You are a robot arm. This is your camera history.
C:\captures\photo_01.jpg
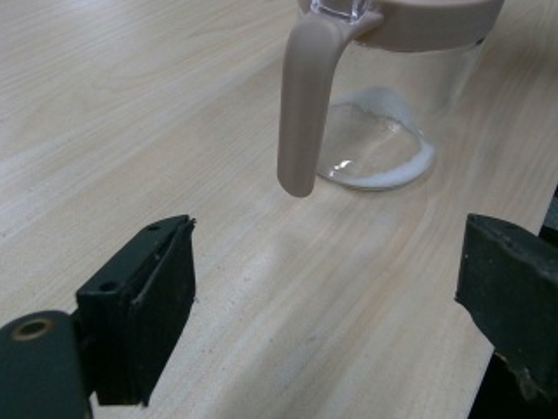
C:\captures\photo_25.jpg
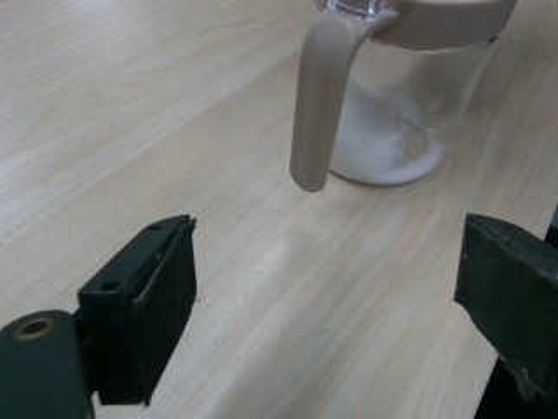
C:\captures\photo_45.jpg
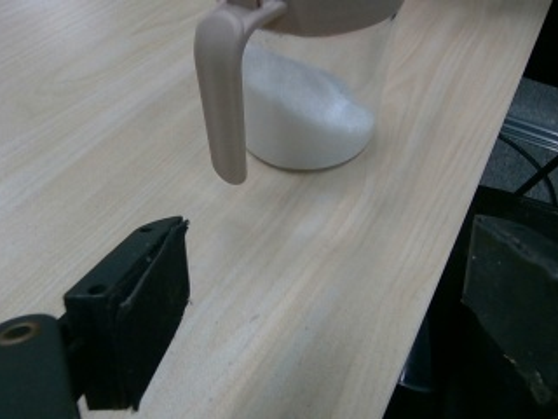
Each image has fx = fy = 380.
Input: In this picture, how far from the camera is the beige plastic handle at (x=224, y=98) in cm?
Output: About 13.8 centimeters
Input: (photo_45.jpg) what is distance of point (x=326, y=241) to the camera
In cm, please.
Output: About 17.7 centimeters
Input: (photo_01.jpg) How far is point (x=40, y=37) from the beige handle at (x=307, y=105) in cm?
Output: About 25.6 centimeters
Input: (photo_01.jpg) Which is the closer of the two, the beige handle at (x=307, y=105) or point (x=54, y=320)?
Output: Point (x=54, y=320)
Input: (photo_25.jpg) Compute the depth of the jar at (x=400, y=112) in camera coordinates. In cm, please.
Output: About 16.8 centimeters
